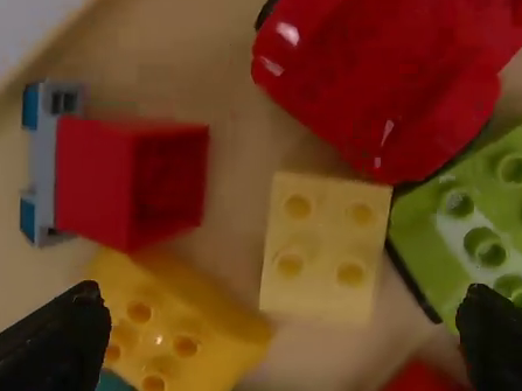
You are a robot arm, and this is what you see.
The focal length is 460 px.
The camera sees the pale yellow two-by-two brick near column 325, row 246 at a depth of 128 millimeters.
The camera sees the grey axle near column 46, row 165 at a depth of 134 millimeters.
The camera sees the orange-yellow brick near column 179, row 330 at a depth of 134 millimeters.
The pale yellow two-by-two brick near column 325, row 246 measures 32 millimeters across.
